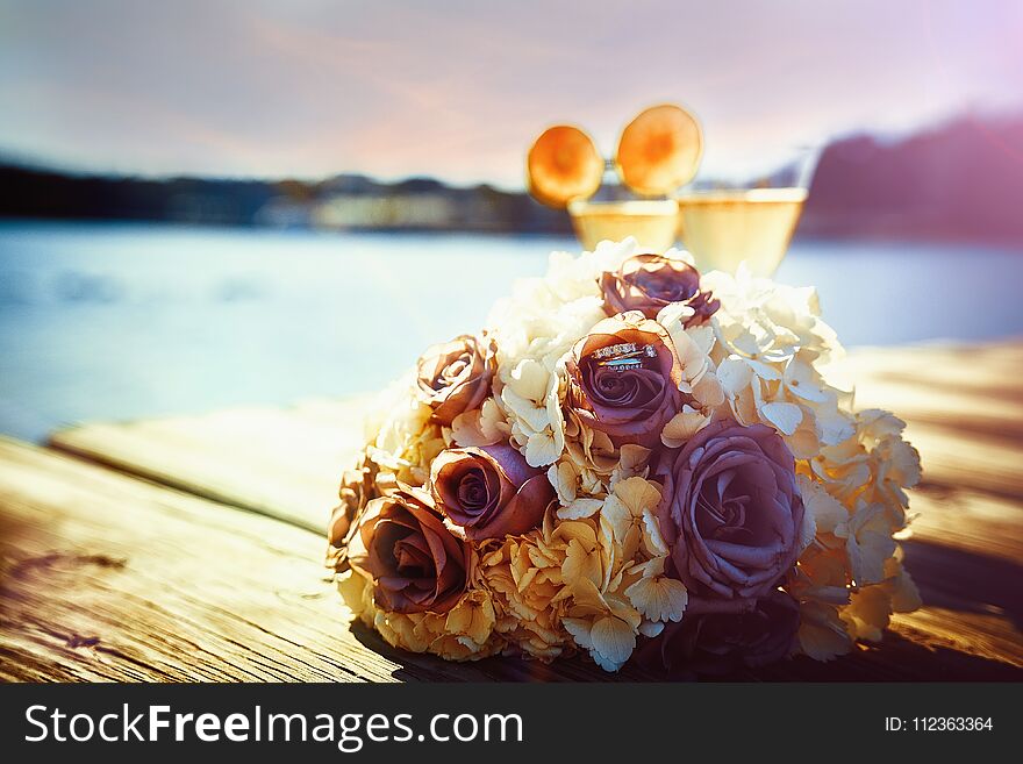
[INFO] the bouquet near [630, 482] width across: 24.5 centimeters
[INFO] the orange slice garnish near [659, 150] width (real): 5.3 centimeters
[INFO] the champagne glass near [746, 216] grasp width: 6.1 centimeters
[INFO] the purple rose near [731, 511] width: 5.9 centimeters
